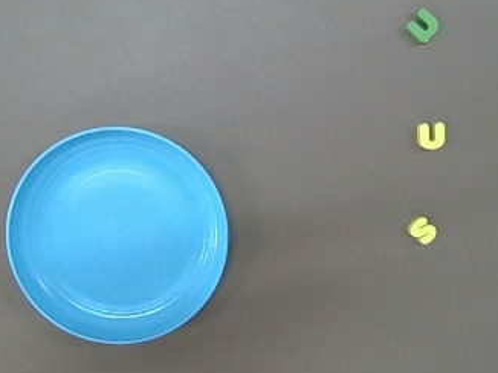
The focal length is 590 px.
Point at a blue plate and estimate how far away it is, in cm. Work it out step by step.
Position in the image: (118, 222)
Opposite edges: (8, 235), (226, 235)
Apparent size = 226 - 8 = 218 px
Real size ≈ 19.5 cm
Distance = focal length * real size / apparent size = 590 * 19.5 / 218 = 52.8 cm
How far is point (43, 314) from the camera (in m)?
0.533
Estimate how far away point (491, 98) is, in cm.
54.0
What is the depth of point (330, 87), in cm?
53.6
